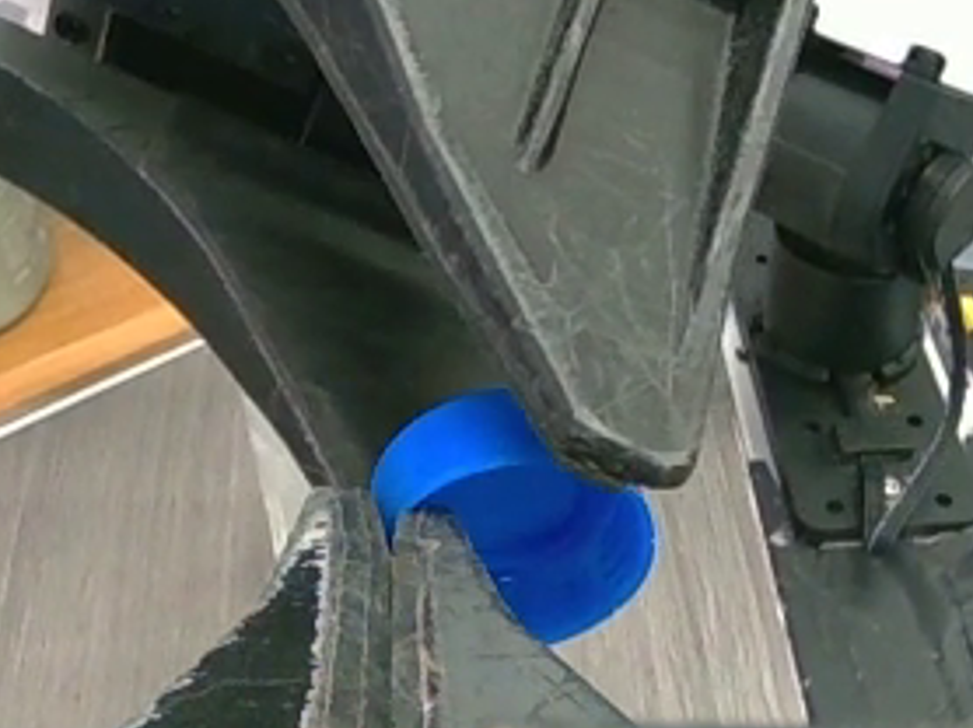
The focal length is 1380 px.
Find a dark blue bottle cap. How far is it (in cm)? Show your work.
Location: (565, 544)
Opposite edges: (405, 430), (628, 600)
Apparent size = √((628 − 405)² + (600 − 430)²) = 280 px
Physical size ≈ 3.2 cm
Depth = focal length × physical size / apparent size = 1380 × 3.2 / 280 = 15.8 cm
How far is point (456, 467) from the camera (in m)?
0.138
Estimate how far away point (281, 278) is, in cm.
18.2
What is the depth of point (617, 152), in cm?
14.7
